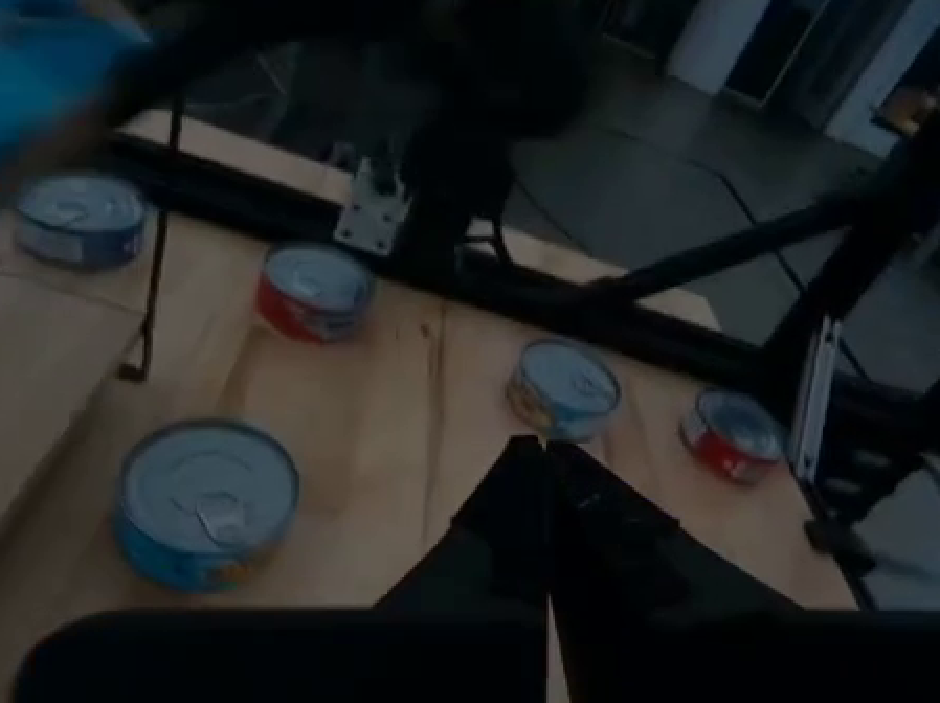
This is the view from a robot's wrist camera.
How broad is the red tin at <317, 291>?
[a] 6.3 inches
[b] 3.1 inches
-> [b] 3.1 inches
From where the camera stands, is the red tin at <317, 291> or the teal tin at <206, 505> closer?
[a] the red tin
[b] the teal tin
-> [b] the teal tin
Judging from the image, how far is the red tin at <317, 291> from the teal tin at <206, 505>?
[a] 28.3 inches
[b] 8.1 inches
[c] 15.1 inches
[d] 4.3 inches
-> [b] 8.1 inches
